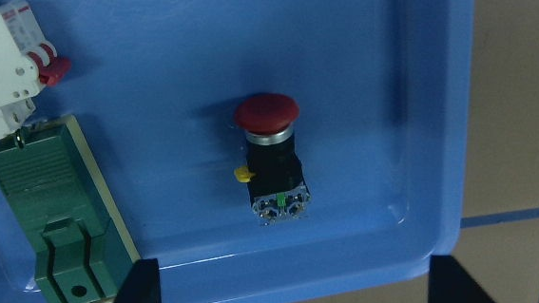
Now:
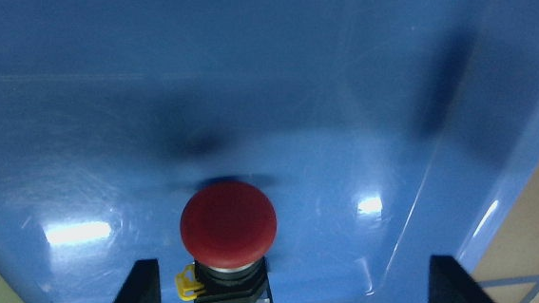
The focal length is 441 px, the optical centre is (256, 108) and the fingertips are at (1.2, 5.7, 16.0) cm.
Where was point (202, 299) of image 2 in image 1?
[255, 183]
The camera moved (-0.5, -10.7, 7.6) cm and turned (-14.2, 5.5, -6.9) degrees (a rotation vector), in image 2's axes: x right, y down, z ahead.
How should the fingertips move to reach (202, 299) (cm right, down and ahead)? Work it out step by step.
In image 1: (255, 183)
Lens distortion: small
Corrected for the turn = (255, 183) rotated by (14.2, -5.5, 6.9) degrees = (210, 70)
Parallax in y = 70 - 299 = -229 px
Pixels from centre = 70 - 108 = -38 px
Depth = (focal length * move down - pixels from centre * move ahead) / parallax = (441 * (-10.7) - (-38) * 7.6) / (-229) = (-4718.7 - (-288.8)) / (-229) = -4429.9 / (-229) = 19.3 cm
Right of the camera = (x - centre x) * depth / focal length = (202 - 256) * 19.3 / 441 = -2.4 cm
Down from the camera = (y - centre y) * depth / focal length = (299 - 108) * 19.3 / 441 = 8.4 cm
From the fingertips = (right, down, depth) - fingertips = (-2.4, 8.4, 19.3) - (1.2, 5.7, 16.0) = (-3.6, 2.7, 3.3) cm
If I closed now, would that point be between the fingertips? no
